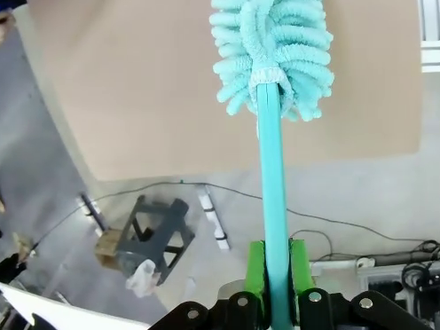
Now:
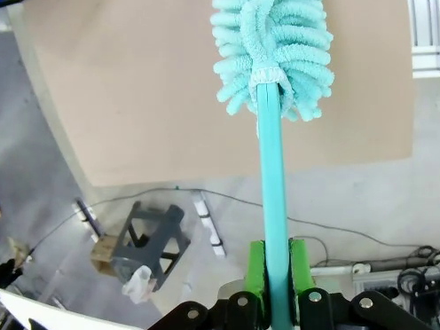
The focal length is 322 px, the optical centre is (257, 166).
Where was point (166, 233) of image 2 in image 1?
[170, 227]
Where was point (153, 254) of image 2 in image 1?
[157, 247]
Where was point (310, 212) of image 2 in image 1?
[314, 206]
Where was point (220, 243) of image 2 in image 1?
[224, 237]
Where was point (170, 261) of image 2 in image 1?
[174, 254]
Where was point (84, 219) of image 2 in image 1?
[88, 213]
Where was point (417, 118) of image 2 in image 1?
[422, 112]
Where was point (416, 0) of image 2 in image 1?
out of view
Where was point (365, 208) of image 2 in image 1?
[369, 202]
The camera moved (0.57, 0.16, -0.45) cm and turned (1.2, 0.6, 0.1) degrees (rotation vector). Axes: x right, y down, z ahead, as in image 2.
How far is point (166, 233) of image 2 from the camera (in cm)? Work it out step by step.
Match in image 1: (170, 227)
Lens distortion: small
Corrected for the turn = (170, 227) rotated by (-1.2, -0.6, -0.1) degrees = (166, 234)
Disparity in y = 234 - 233 = 1 px, too small to triangulate
Depth ≈ 170.2 cm
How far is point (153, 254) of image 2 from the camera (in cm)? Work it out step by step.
Match in image 1: (157, 247)
Lens distortion: too large to triangulate
Depth ≈ 158.4 cm
